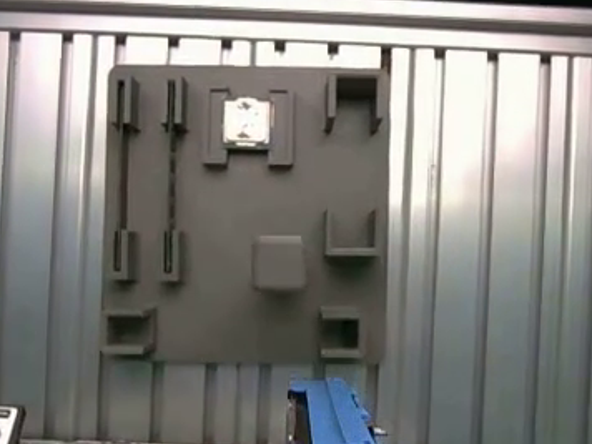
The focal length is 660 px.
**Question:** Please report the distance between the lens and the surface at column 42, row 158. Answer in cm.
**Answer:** 49.9

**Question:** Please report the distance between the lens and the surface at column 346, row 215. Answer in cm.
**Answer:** 48.5

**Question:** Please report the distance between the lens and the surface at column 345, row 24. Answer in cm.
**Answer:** 51.0

